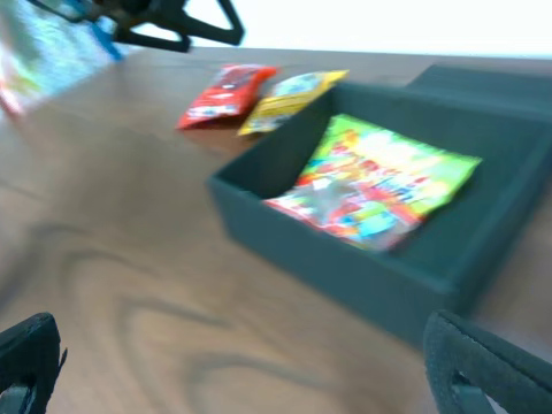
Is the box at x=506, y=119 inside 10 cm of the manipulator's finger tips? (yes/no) no
